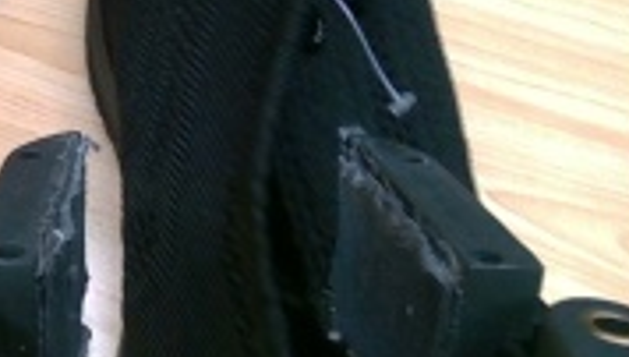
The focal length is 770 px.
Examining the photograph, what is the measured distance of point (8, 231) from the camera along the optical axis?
0.254ft

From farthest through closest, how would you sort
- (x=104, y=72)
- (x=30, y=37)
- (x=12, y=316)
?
(x=30, y=37), (x=104, y=72), (x=12, y=316)

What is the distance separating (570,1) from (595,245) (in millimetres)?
104

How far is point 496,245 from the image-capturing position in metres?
0.082

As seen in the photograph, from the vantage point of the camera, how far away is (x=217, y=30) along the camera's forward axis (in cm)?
17.4

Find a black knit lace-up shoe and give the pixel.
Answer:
(287, 157)

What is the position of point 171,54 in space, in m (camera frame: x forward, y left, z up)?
(0.182, 0.035, 0.030)

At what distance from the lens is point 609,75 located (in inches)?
11.28

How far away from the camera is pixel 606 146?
26.7cm

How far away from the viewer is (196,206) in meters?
0.163

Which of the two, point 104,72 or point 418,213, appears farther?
point 104,72

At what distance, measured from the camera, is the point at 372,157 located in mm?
104

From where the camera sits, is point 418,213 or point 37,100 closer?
point 418,213

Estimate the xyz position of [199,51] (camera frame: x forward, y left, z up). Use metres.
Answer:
(0.175, 0.027, 0.029)

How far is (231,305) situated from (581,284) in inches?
4.91

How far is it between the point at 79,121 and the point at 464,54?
5.22 inches

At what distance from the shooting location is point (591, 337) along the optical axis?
0.240ft

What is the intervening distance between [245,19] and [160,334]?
7.0 cm
